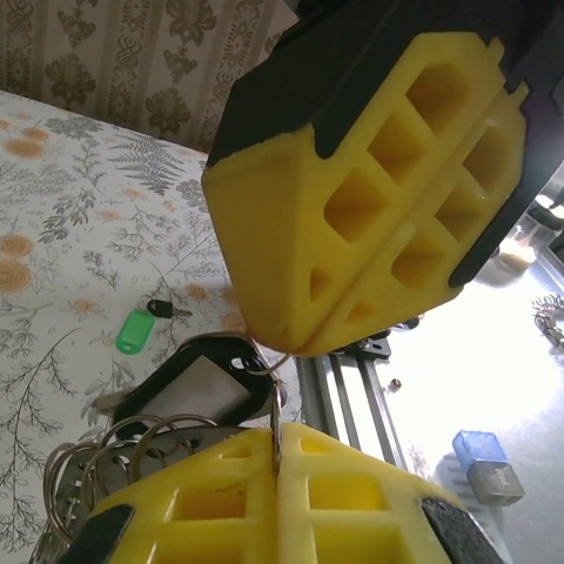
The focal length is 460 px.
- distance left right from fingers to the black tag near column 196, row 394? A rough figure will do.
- left 2 cm
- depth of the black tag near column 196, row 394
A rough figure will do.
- about 10 cm
